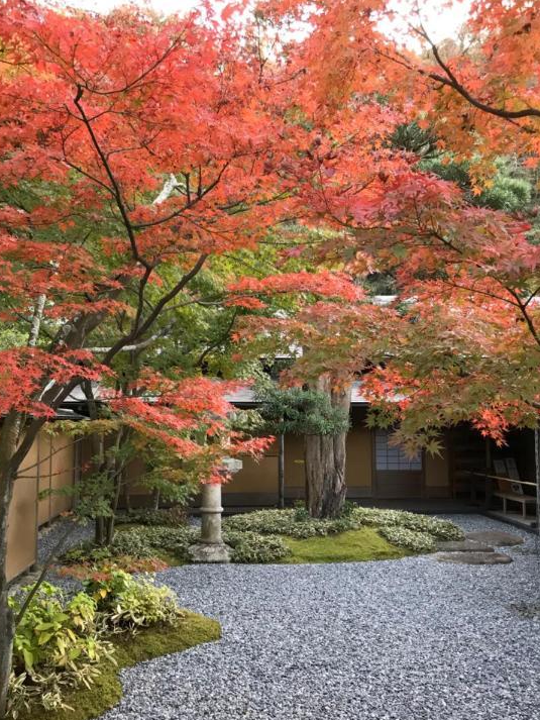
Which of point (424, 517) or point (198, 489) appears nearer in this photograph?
point (198, 489)

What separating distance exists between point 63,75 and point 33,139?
69 centimetres

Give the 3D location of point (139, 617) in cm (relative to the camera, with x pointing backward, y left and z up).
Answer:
(-599, 122, -241)

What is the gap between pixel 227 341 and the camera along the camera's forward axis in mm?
8990

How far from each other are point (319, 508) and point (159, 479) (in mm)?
5180

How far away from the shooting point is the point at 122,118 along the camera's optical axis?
3838mm

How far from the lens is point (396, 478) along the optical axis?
16.1m

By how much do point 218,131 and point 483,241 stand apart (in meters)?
1.67

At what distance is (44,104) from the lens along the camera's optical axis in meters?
3.69

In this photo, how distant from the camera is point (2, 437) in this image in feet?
16.5

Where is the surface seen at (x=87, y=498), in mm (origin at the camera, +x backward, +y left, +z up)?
(-4586, 1304, -988)

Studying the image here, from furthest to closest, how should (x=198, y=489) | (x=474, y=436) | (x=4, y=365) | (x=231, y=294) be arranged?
(x=474, y=436), (x=198, y=489), (x=231, y=294), (x=4, y=365)

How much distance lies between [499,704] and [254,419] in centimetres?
671

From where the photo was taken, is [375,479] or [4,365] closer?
[4,365]

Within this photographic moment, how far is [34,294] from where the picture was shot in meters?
4.67

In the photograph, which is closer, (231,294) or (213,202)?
(213,202)

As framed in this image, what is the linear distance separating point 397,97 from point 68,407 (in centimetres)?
884

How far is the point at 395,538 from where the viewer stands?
10639 mm

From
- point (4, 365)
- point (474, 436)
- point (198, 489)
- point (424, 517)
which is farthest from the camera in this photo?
point (474, 436)

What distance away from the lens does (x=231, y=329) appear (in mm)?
8563

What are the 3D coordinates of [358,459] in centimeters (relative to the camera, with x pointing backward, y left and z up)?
(-1598, -222, -250)

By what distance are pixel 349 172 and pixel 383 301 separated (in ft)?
33.4

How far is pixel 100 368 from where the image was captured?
14.1 feet
